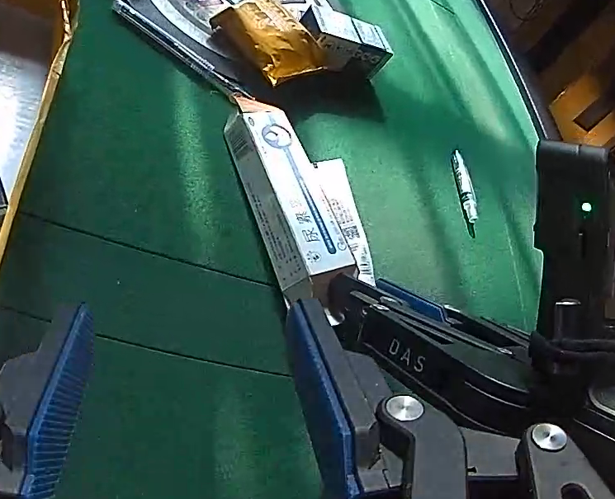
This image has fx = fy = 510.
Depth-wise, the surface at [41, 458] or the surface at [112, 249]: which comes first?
The surface at [41, 458].
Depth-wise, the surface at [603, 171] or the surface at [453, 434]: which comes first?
The surface at [453, 434].
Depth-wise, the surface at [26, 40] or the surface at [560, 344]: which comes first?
The surface at [560, 344].
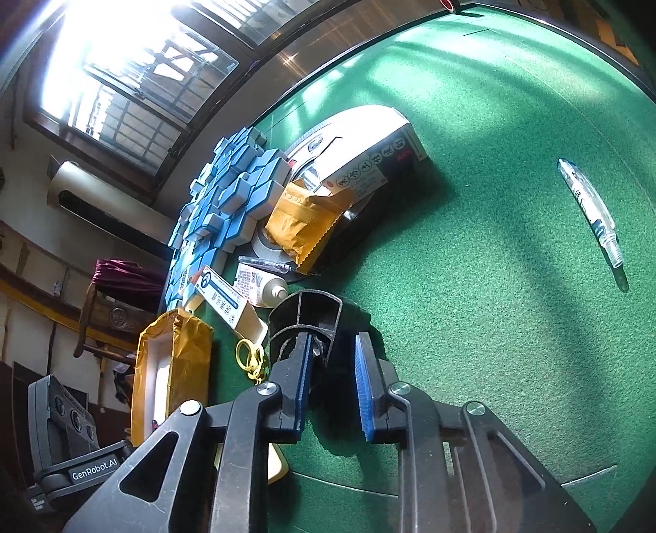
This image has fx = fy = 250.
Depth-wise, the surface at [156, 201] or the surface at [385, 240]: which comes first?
The surface at [385, 240].
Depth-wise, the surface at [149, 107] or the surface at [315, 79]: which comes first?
The surface at [315, 79].
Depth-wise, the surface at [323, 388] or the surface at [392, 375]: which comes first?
The surface at [392, 375].
